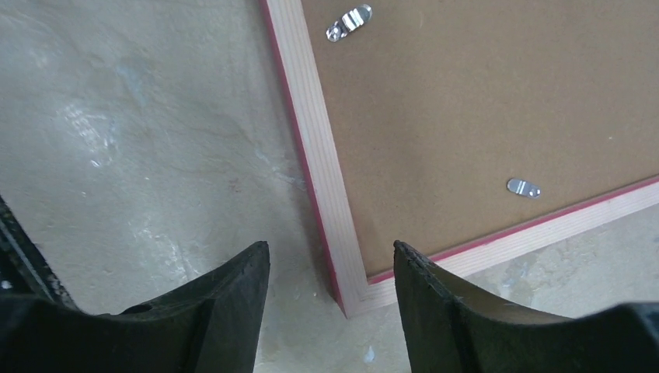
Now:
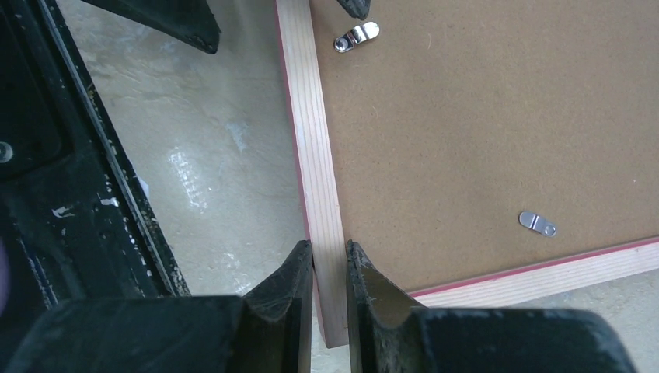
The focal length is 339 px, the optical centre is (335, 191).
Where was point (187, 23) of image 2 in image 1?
moved
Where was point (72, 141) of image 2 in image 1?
moved
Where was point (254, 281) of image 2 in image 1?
[174, 283]
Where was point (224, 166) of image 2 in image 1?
[116, 129]
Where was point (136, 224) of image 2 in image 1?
out of view
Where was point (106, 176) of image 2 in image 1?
out of view
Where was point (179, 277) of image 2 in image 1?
[59, 287]
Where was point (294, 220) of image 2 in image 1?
[225, 202]
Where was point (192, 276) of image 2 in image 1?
[79, 284]
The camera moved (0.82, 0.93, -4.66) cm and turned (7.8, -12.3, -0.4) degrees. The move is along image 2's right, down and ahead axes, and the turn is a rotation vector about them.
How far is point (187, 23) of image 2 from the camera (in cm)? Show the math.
Match in image 1: it moved, so can't triangulate
Estimated depth ≈ 17.1 cm
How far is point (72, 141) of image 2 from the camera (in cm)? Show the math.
Match in image 1: it moved, so can't triangulate
Estimated depth ≈ 21.3 cm
